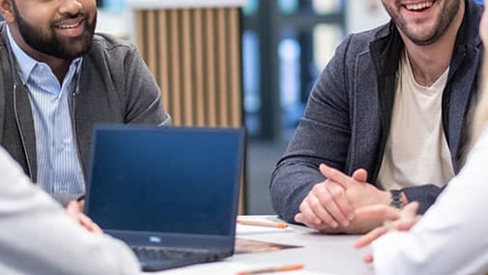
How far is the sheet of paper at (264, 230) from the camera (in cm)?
247.7
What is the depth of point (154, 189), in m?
2.107
